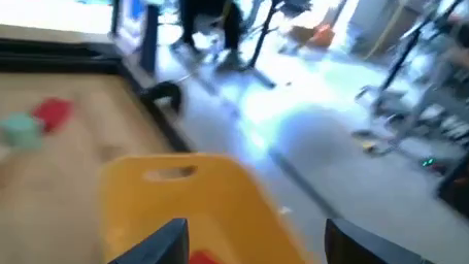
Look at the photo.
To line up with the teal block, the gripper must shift left.
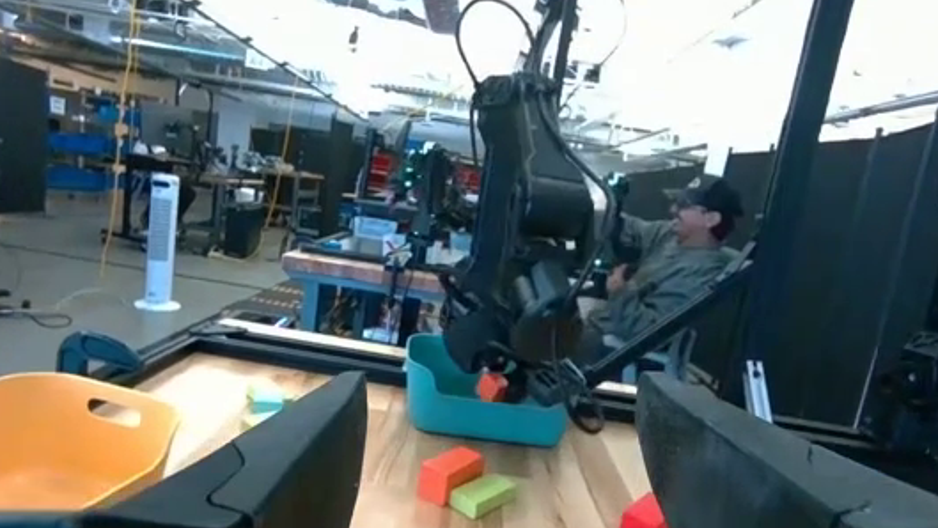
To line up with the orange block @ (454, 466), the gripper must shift left.
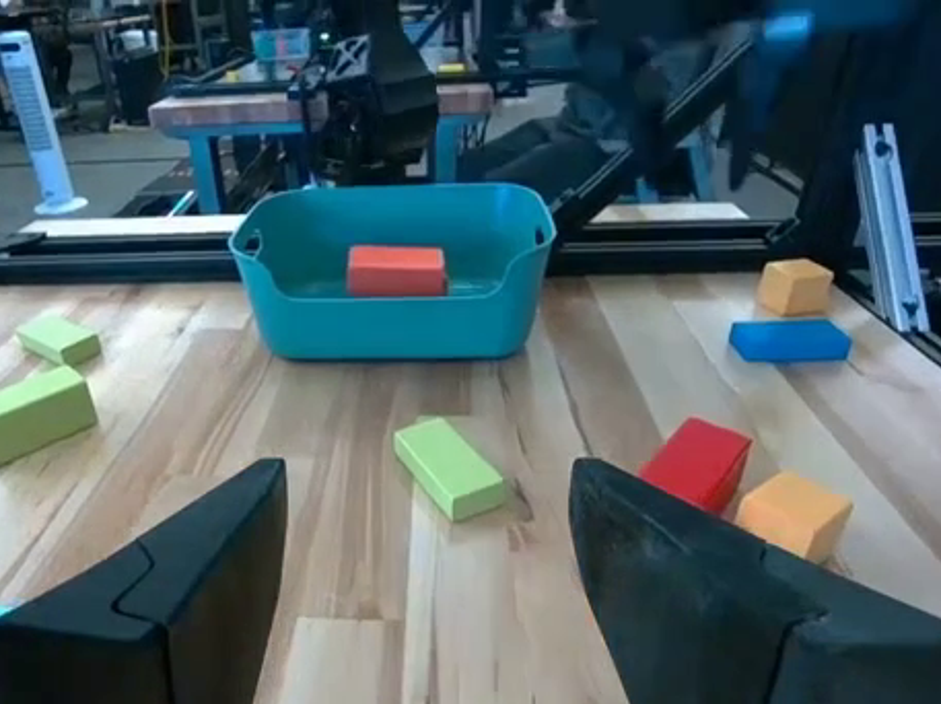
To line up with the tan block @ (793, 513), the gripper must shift right.
